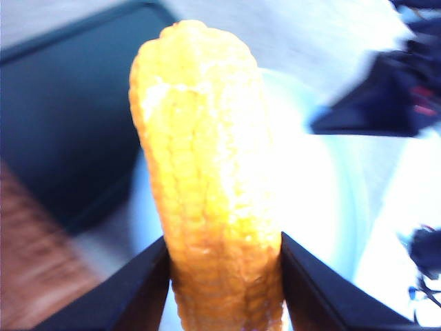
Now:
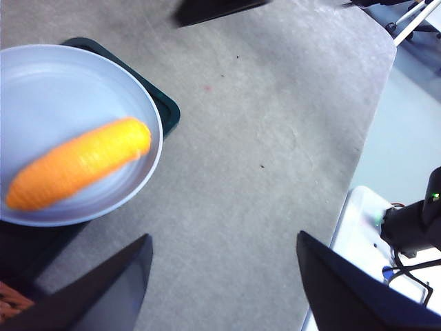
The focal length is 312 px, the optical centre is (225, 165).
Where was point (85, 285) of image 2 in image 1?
on the gripper
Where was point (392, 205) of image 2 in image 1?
[422, 227]
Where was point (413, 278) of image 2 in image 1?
[435, 302]
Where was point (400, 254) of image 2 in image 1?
[426, 276]
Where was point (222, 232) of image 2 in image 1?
hidden
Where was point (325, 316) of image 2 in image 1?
on the gripper
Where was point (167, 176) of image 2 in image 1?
hidden
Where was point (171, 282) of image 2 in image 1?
hidden
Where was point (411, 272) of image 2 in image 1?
[434, 295]
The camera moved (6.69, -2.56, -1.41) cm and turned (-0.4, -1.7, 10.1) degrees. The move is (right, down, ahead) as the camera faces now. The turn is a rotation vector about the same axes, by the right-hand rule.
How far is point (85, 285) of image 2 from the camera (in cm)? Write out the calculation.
Match in image 1: it moves with the camera, so can't triangulate
Depth ≈ 8.3 cm
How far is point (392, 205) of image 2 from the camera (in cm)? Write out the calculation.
Match in image 1: (422, 227)
Lens distortion: small
Corrected for the turn = (422, 227) rotated by (0.4, 1.7, -10.1) degrees = (443, 189)
Shift in x = 443 - 392 = 51 px
Pixels from centre = 443 - 225 = 218 px
Depth = (focal length · move right - pixels from centre · move ahead) / shift = (312 · 6.69 - 218 · (-1.41)) / 51 = (2087.28 - (-307.38)) / 51 = 2394.66 / 51 = 47.0 cm
